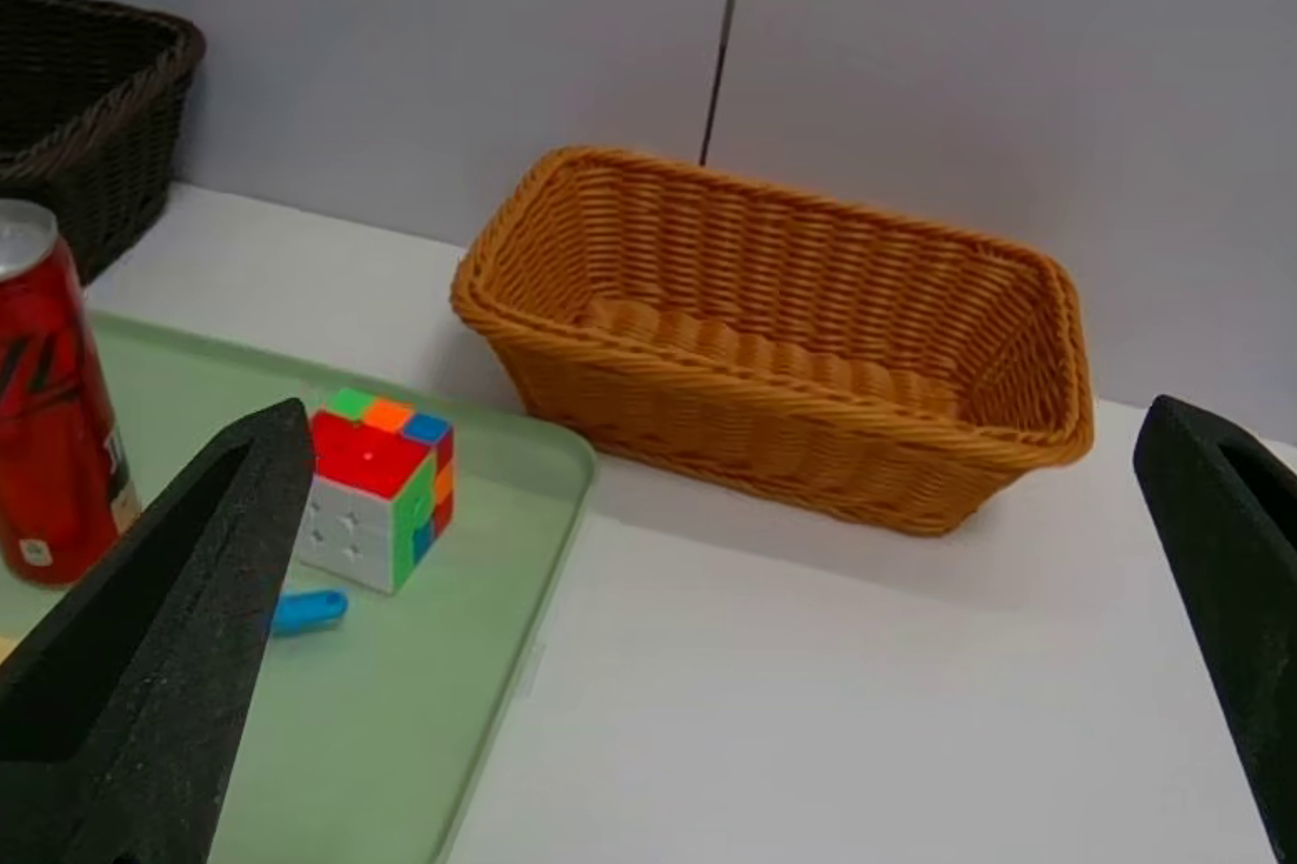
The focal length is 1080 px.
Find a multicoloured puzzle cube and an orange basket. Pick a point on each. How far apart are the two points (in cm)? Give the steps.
Multicoloured puzzle cube: pixel (378, 516), depth ≈ 42.9 cm
Orange basket: pixel (800, 345), depth ≈ 62.6 cm
Offset in the image plane ≈ 21.9 cm
Depth offset = 62.6 - 42.9 = 19.7 cm
Total distance = sqrt(offset in the image plane^2 + depth offset^2) = sqrt(21.9^2 + 19.7^2) = 29.5 cm
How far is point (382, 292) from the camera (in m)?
0.637
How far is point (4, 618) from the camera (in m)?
0.425
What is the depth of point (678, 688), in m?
0.444
